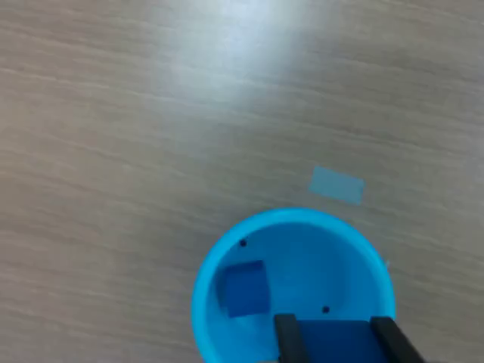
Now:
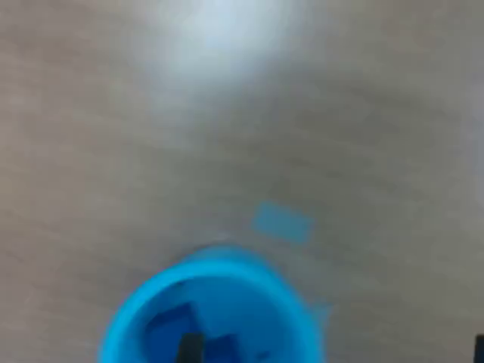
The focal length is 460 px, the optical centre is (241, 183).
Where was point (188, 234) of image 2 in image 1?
[250, 196]
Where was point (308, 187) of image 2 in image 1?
[363, 147]
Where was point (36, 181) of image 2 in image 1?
[108, 151]
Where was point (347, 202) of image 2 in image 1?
[400, 160]
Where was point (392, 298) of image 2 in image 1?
[447, 250]
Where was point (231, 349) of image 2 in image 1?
[295, 303]
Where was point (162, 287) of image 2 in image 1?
[244, 231]
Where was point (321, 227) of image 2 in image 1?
[376, 185]
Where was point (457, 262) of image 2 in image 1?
out of view
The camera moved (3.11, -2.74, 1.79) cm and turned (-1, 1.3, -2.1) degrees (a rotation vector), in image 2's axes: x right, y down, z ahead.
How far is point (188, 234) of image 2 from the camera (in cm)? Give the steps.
Same point in image 1: (250, 196)
Lens distortion: small
With the camera's turn undone = (250, 196) rotated by (1, -1.3, 2.1) degrees = (239, 188)
Disparity in x = 239 - 188 = 51 px
Pixels from centre = 239 - 241 = -2 px
Depth = (focal length * move right - pixels from centre * move ahead) / disparity = (460 * 3.11 - (-2) * 1.79) / 51 = (1430.6 - (-3.58)) / 51 = 1434.18 / 51 = 28.1 cm
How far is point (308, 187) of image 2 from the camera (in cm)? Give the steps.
Same point in image 1: (363, 147)
Lens distortion: small
With the camera's turn undone = (363, 147) rotated by (1, -1.3, 2.1) degrees = (353, 143)
Disparity in x = 353 - 308 = 45 px
Pixels from centre = 353 - 241 = 112 px
Depth = (focal length * move right - pixels from centre * move ahead) / disparity = (460 * 3.11 - 112 * 1.79) / 45 = (1430.6 - 200.48) / 45 = 1230.12 / 45 = 27.3 cm
